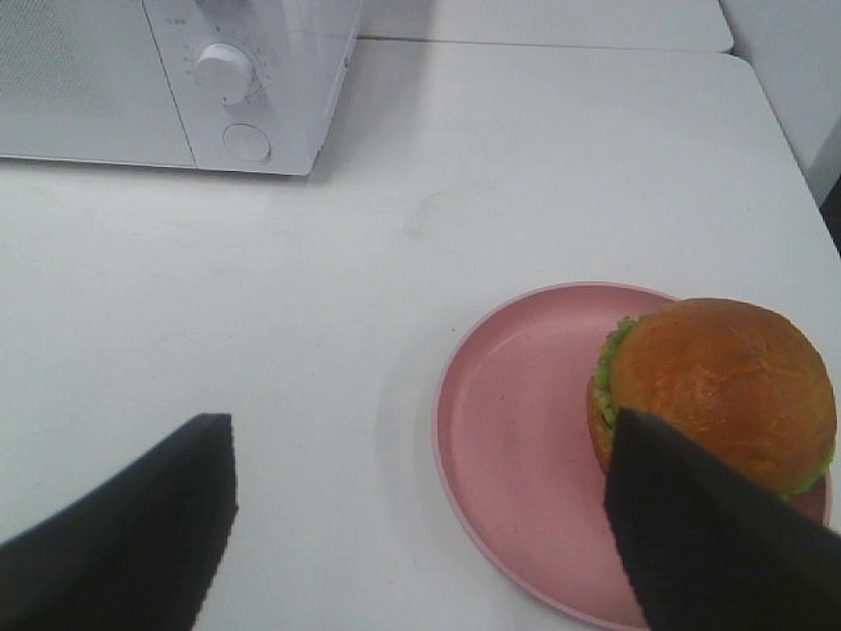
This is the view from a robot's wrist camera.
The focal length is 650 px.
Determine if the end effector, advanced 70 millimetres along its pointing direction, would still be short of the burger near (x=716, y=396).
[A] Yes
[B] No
[A]
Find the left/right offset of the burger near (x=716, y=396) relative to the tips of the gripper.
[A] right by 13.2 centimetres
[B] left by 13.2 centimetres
[A]
